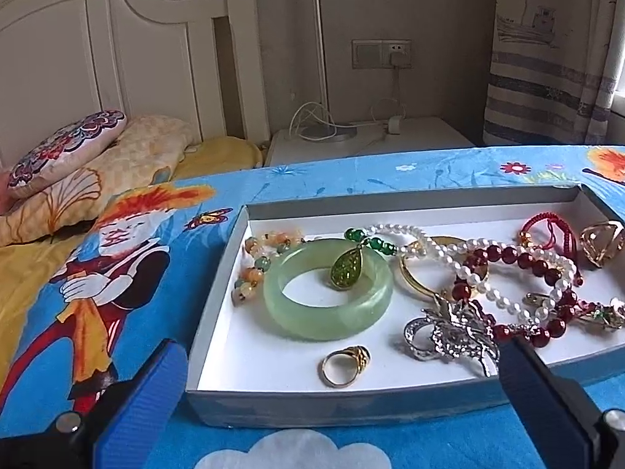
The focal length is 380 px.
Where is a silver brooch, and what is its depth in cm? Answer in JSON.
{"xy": [459, 326], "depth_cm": 18.9}
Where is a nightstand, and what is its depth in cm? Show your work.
Position in the image: (418, 132)
Endpoints: (269, 148), (456, 131)
Apparent span = sqrt((456 - 269)^2 + (148 - 131)^2) = 188 px
Physical span ≈ 50.8 cm
Depth = focal length * physical span / apparent span = 380 * 50.8 / 188 = 102.7 cm
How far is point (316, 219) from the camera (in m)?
0.292
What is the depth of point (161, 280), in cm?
26.0
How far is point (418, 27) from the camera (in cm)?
97.8
